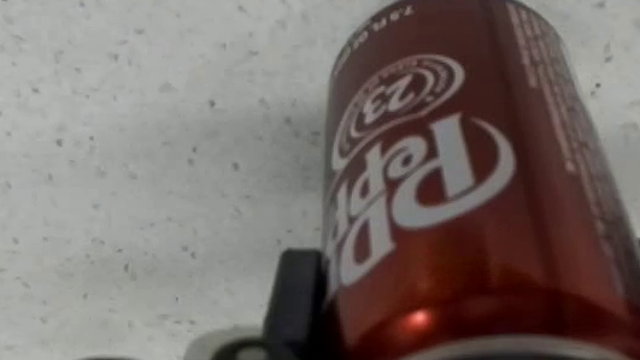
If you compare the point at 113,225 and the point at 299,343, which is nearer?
the point at 299,343

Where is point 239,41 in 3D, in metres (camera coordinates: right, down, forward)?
(-0.021, -0.036, 0.231)

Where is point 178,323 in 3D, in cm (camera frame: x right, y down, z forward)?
(-4.8, 4.9, 29.9)

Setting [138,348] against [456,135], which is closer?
[456,135]

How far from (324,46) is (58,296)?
0.14m

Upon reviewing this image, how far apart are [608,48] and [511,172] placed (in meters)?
0.09

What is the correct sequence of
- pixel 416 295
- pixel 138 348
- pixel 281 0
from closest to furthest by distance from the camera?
1. pixel 416 295
2. pixel 281 0
3. pixel 138 348

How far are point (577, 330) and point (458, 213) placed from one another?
0.086 feet

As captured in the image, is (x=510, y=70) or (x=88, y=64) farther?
(x=88, y=64)

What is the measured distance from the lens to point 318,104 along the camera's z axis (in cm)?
24.0

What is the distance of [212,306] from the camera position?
291 mm

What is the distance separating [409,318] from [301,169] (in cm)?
12.9

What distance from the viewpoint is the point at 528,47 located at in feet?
0.59

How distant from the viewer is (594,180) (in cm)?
15.2

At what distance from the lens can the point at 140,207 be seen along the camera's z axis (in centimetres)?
27.1

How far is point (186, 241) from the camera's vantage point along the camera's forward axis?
0.906 feet

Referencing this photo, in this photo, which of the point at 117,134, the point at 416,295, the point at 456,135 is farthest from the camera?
the point at 117,134

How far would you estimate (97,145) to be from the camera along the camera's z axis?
0.848ft

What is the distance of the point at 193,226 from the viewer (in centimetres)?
27.2

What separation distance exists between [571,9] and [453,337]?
0.379ft

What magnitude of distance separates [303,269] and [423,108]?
37mm

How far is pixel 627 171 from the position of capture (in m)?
0.24

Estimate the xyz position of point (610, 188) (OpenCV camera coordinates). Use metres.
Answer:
(0.051, 0.002, 0.156)
